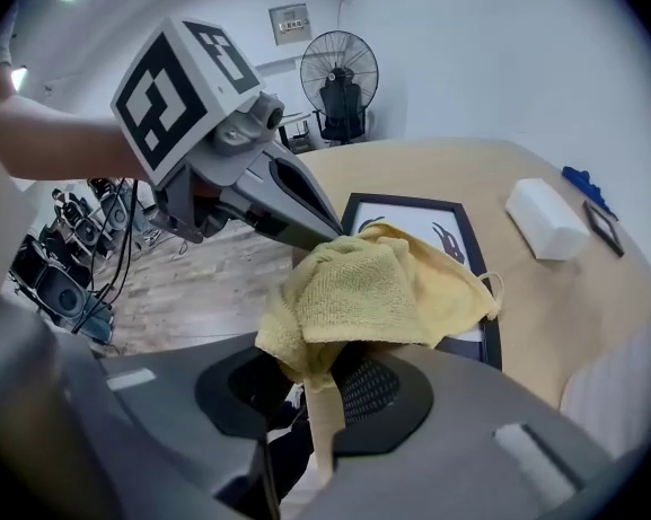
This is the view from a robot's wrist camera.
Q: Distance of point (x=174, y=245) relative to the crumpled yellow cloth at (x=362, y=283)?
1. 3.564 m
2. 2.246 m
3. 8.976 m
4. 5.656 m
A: 2.
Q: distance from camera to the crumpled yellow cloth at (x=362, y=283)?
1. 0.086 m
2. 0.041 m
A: 1.
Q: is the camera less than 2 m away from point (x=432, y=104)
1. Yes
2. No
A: 1.
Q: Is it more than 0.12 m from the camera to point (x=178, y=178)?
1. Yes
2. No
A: 2.
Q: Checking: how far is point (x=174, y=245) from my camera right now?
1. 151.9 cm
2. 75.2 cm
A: 1.
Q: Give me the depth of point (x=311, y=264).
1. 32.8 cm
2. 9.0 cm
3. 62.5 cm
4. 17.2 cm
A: 2.
